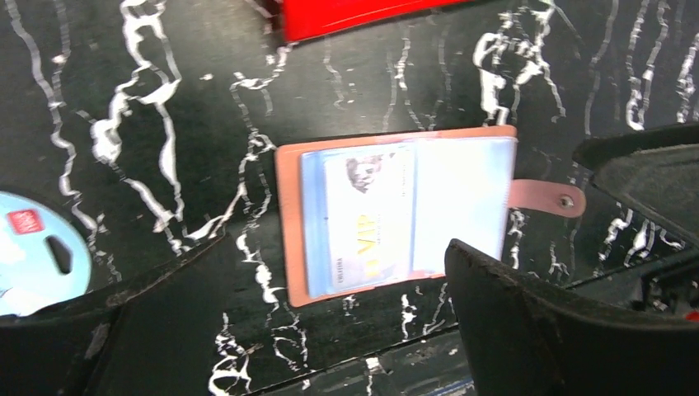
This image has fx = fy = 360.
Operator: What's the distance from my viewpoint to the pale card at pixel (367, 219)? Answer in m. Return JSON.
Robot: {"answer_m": 0.218}
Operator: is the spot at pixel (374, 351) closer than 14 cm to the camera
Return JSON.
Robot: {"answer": false}
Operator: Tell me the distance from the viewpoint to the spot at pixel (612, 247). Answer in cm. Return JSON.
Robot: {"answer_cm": 32.0}
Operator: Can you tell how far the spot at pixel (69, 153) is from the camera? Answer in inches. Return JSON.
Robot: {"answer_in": 6.6}
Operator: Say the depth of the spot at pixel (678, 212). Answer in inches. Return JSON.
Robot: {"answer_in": 5.2}
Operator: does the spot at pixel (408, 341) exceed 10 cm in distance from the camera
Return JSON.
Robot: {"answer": true}
